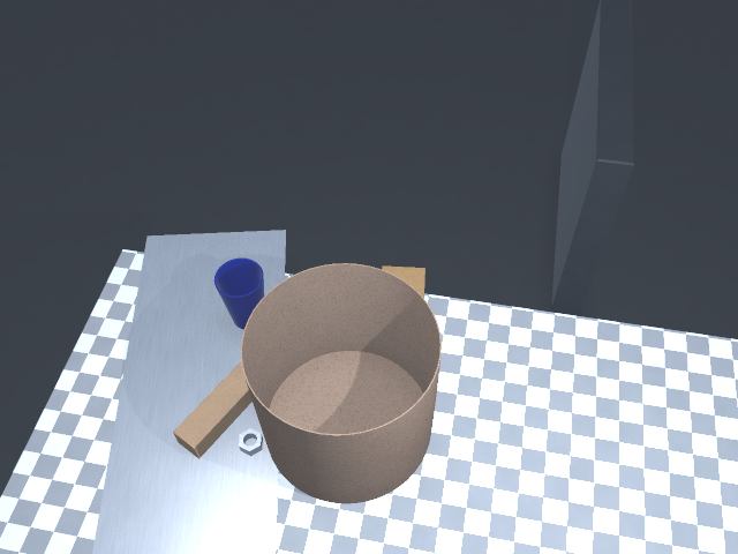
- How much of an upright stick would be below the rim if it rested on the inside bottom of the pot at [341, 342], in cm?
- About 22 cm.
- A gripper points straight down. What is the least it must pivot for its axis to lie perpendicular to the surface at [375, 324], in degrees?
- About 89 degrees.
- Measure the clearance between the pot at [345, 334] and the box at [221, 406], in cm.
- About 2 cm.
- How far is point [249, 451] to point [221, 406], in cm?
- About 8 cm.
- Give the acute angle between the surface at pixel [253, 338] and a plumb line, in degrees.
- About 0 degrees.
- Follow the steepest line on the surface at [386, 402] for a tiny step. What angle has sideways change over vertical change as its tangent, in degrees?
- About 90 degrees.
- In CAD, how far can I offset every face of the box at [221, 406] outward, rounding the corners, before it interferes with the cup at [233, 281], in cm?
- About 8 cm.
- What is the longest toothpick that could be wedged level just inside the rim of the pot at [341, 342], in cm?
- About 25 cm.
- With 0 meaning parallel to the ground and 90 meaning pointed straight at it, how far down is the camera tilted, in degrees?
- About 53 degrees.
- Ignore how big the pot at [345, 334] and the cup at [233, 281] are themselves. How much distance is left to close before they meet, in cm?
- About 9 cm.
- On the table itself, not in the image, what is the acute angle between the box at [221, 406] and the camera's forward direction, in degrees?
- About 38 degrees.
